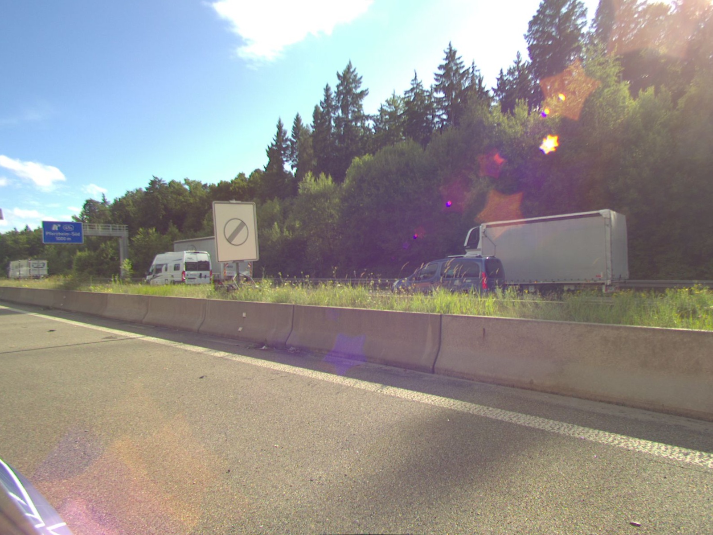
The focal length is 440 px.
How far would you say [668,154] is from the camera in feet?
69.8

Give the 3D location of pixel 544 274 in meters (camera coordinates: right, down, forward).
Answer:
(5.63, 0.20, 13.09)

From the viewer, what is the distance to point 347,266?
39.6 m

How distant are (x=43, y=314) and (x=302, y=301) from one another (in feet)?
48.6

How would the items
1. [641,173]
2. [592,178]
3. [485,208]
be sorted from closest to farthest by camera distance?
[641,173] → [592,178] → [485,208]

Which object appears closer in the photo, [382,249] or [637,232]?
[637,232]

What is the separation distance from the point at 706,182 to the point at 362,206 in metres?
22.3

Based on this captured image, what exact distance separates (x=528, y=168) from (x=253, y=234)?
63.8 ft

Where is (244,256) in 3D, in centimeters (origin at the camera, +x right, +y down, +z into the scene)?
(-308, -29, 1247)

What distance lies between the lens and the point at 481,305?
7019mm

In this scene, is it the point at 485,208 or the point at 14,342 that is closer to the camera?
the point at 14,342

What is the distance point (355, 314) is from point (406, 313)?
1.13 m

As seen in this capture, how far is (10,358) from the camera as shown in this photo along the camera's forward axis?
8.49 meters

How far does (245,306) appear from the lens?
10144 millimetres

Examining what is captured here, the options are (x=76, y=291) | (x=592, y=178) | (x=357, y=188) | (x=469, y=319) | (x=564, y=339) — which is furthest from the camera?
(x=357, y=188)

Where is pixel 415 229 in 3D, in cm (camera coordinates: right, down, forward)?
(427, -265, 3149)

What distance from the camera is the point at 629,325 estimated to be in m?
4.92

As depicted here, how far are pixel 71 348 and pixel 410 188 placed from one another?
2578cm

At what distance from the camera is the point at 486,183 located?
1069 inches

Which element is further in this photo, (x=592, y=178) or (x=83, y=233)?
(x=83, y=233)

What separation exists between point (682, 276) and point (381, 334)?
1336 cm

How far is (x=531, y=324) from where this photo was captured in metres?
5.65

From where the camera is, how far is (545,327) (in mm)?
5508
